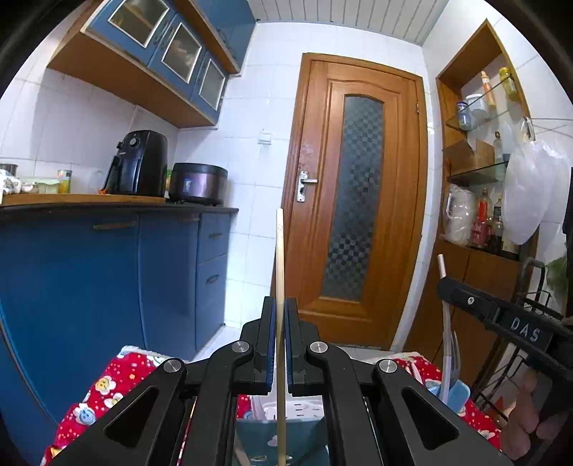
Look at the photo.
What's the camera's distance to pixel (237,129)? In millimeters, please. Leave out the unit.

1231

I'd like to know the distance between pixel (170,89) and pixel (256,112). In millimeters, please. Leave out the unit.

609

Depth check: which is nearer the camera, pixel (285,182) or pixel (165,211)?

pixel (165,211)

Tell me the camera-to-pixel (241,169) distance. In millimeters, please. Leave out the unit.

1264

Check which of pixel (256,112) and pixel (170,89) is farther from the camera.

pixel (256,112)

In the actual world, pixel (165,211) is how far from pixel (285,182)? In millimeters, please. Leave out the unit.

749

